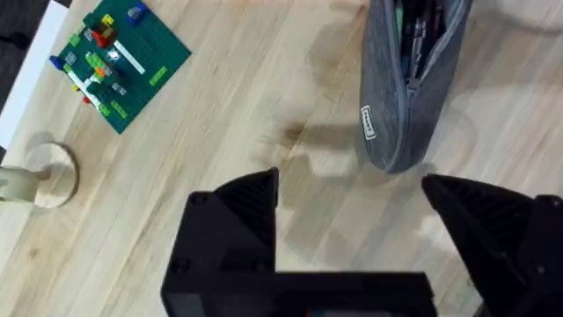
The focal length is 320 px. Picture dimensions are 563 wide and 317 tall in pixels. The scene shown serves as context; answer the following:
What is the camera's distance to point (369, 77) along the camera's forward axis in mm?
355

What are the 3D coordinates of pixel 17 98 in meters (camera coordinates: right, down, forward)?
(-0.502, -0.122, 0.614)

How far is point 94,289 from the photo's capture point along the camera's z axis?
0.48m

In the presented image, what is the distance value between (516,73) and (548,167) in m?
0.11

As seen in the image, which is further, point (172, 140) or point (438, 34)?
point (172, 140)

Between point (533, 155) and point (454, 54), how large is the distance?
16.3 centimetres

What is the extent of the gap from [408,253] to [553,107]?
233mm

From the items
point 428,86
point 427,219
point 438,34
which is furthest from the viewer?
point 427,219

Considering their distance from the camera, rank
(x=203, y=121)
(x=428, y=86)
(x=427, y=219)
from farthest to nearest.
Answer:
(x=203, y=121) > (x=427, y=219) > (x=428, y=86)

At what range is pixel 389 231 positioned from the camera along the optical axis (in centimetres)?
40.0

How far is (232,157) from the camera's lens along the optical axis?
44.0cm

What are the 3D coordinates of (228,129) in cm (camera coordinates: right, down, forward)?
(-7.0, -4.4, 44.2)

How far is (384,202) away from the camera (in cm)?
40.1

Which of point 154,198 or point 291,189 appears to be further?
point 154,198

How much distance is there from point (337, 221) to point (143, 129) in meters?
0.30

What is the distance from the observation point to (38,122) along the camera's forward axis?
505mm

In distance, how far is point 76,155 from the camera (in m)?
0.49

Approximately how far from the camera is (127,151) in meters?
0.47

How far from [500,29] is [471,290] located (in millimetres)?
309

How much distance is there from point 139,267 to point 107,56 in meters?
0.31

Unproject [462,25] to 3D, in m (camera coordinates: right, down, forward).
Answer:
(0.172, -0.127, 0.301)

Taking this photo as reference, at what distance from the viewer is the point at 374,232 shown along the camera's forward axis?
1.324ft

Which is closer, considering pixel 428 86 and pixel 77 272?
pixel 428 86
